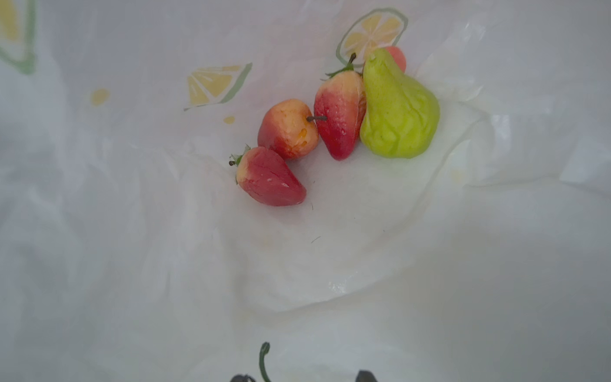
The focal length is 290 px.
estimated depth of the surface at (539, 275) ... 21.0 centimetres
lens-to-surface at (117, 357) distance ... 28.2 centimetres
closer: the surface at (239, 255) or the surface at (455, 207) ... the surface at (455, 207)
